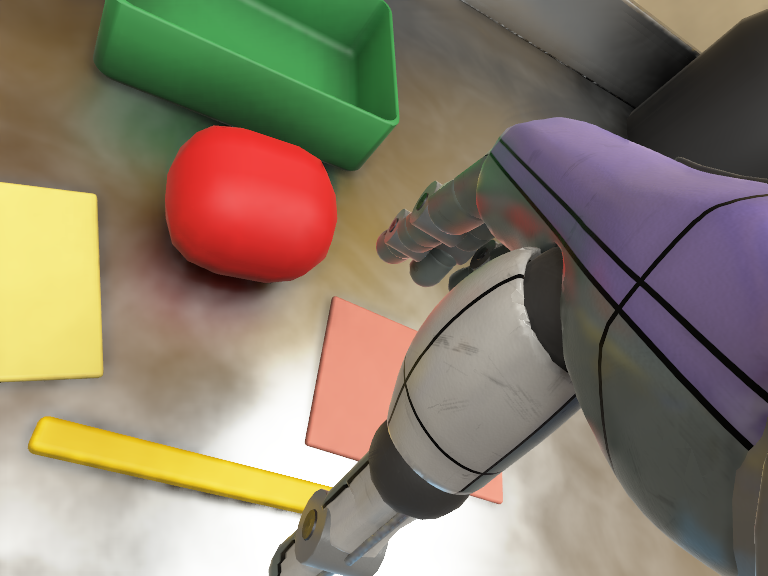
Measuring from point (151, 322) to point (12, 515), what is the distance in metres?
0.088

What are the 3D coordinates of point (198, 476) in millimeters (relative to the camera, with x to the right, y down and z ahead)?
(-73, 74, 221)

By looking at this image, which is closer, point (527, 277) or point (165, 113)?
point (527, 277)

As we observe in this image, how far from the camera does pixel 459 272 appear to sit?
0.731ft

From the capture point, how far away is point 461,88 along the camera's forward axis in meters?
0.491

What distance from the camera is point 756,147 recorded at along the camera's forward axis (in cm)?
55.0

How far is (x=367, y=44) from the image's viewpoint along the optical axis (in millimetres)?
403

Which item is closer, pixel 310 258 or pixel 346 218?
pixel 310 258

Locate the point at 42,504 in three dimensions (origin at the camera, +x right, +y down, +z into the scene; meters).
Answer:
(-0.120, 0.076, 0.199)

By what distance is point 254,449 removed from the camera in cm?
24.8

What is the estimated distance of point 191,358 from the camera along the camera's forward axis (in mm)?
252

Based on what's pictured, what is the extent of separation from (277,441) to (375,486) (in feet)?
0.502

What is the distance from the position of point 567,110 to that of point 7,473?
568 millimetres

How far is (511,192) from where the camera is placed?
0.112m

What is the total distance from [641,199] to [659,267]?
0.54 inches

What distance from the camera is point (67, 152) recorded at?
0.865 feet

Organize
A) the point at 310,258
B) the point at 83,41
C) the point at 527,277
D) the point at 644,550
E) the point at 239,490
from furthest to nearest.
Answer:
the point at 644,550, the point at 83,41, the point at 310,258, the point at 239,490, the point at 527,277

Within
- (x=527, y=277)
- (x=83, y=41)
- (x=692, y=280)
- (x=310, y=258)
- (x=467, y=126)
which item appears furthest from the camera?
(x=467, y=126)

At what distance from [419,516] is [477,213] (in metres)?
0.081

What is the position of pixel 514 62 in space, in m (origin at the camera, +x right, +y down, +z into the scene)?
(0.132, -0.229, 0.573)

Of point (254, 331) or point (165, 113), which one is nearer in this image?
point (254, 331)

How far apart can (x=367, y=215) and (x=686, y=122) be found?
420 millimetres

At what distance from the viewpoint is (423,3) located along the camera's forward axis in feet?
1.718
